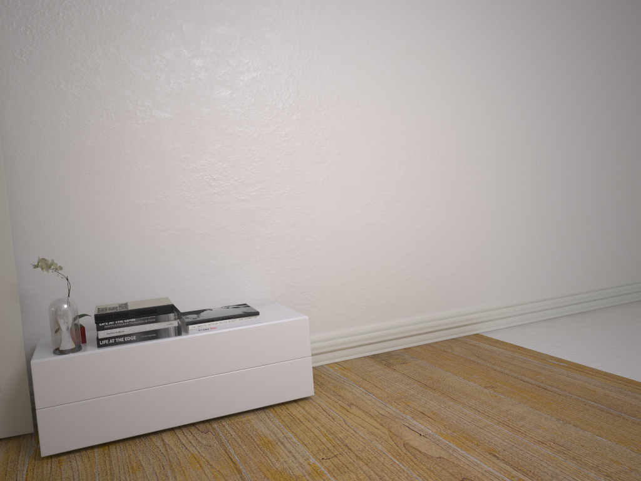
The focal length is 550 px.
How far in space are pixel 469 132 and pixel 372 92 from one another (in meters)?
0.76

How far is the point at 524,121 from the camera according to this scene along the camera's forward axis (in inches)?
154

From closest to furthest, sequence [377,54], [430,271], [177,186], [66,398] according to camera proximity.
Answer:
1. [66,398]
2. [177,186]
3. [377,54]
4. [430,271]

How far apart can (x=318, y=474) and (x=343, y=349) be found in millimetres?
1381

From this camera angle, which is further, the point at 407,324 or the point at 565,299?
the point at 565,299

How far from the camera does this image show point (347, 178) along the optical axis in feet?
11.0

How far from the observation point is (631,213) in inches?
175

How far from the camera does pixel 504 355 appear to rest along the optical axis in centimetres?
328

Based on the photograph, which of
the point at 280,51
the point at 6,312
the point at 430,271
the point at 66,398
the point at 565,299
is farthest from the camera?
the point at 565,299

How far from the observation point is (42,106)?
8.73ft

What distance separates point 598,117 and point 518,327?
5.69 feet

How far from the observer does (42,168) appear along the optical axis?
8.77 feet

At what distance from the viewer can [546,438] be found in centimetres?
217

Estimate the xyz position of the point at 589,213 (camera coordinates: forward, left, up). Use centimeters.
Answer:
(423, -188, 21)

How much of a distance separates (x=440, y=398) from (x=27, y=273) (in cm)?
207

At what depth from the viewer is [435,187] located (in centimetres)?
363

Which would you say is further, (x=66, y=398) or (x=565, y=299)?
(x=565, y=299)

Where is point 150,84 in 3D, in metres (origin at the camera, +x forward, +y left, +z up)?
(2.86, 0.99, 0.81)

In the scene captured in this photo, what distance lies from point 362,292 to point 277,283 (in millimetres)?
554

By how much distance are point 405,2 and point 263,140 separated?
1307mm

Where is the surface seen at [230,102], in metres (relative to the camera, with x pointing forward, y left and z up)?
(3.04, 0.62, 0.76)

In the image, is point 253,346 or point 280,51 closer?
point 253,346

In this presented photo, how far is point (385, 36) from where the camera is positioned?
343 cm
